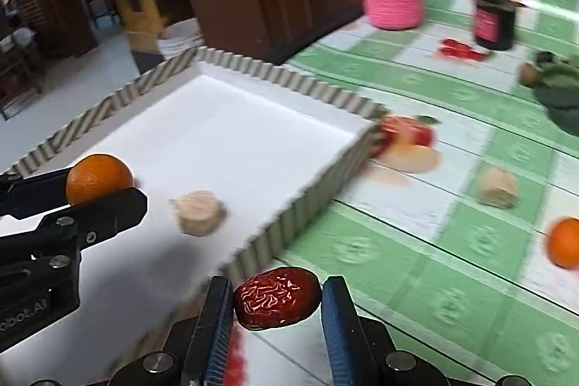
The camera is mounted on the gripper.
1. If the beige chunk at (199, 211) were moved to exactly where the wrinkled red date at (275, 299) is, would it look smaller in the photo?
no
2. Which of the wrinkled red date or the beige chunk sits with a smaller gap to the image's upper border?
the beige chunk
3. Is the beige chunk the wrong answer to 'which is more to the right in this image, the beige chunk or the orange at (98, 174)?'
no
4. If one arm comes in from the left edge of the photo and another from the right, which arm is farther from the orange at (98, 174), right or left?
right
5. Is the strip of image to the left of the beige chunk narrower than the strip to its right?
yes
